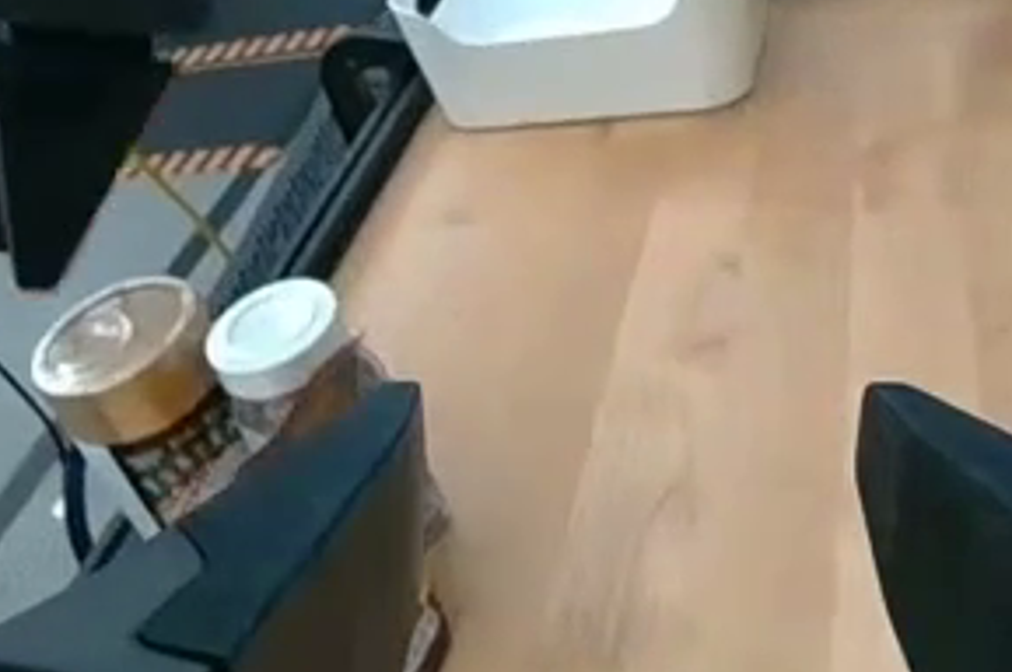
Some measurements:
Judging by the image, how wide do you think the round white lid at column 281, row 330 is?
I'd say 4cm.
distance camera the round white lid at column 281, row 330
36cm from the camera.
